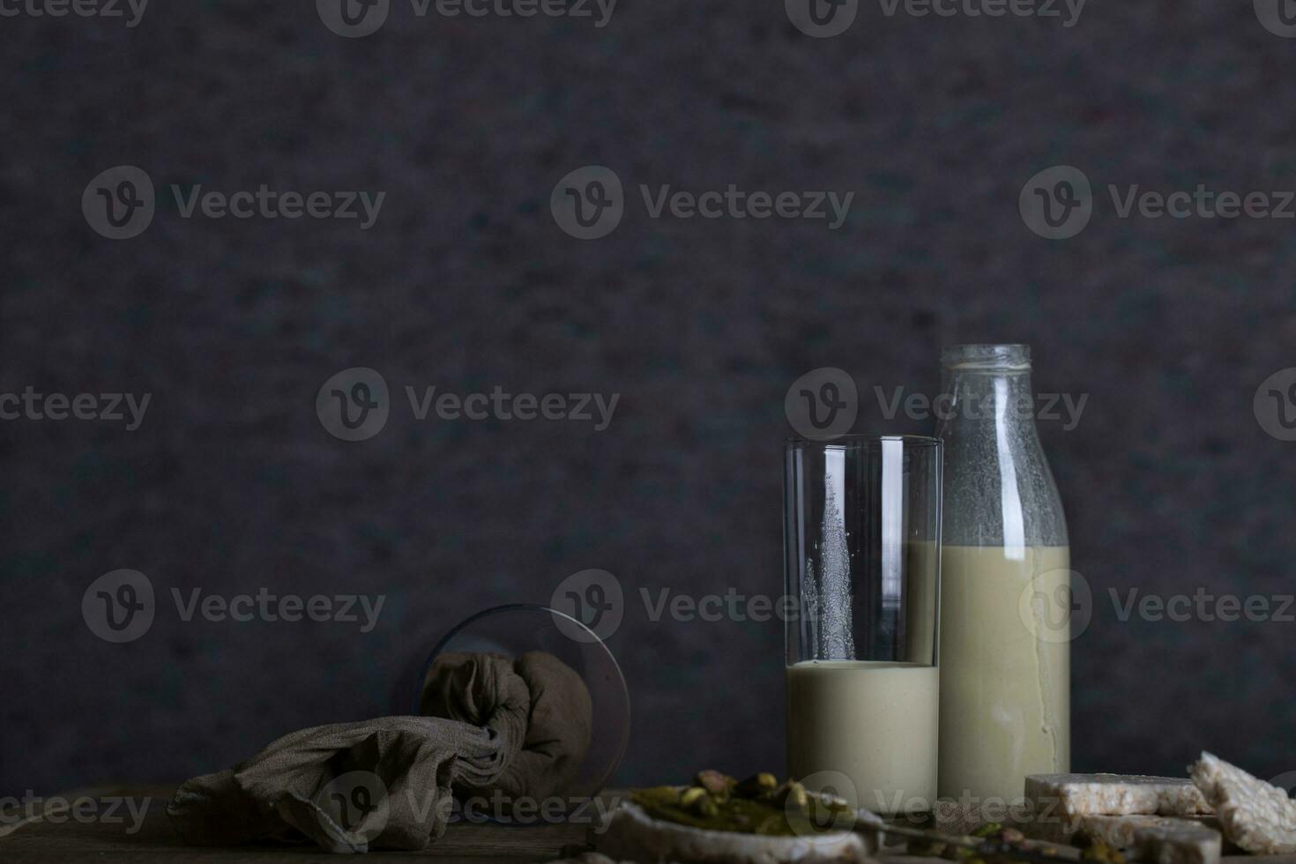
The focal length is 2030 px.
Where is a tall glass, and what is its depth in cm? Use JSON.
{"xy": [863, 617], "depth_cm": 93.9}
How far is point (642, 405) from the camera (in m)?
1.205
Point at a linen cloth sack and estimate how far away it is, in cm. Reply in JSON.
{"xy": [405, 761], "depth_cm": 92.9}
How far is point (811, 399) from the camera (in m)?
1.197
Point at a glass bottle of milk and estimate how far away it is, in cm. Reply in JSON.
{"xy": [1002, 582], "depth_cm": 96.4}
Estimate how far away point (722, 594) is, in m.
1.197
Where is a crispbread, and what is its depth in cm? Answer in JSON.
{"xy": [1113, 795], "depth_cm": 89.9}
